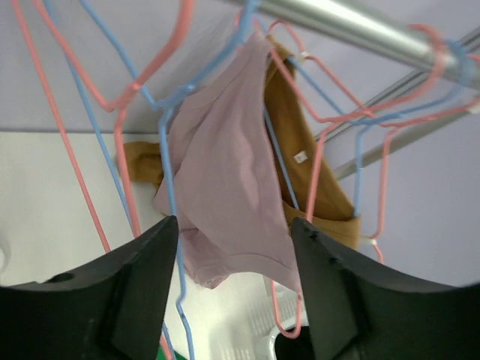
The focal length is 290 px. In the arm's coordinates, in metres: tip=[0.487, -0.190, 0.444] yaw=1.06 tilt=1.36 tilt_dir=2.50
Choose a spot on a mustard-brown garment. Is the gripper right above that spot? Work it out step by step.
Mustard-brown garment: at (334, 219)
Where the gripper would land: (96, 291)
Offset right in the picture: about 0.205 m
Offset up in the picture: about 0.070 m
Picture right, in the arm's axes = (cos(yaw), sin(yaw)) = (cos(1.06), sin(1.06)) = (0.489, 0.872)
Picture up, in the arm's axes = (-sin(yaw), cos(yaw)) = (-0.872, 0.489)
Move = offset right * picture right + offset up * picture up = 0.205 * (0.489, 0.872) + 0.070 * (-0.872, 0.489) = (0.039, 0.213) m
Goal = tip + move = (0.487, -0.190) + (0.039, 0.213) = (0.526, 0.023) m
Distance to move = sqrt(0.039^2 + 0.213^2) = 0.217 m
Lined up (within 0.02 m)? 0.217 >= 0.02, so no
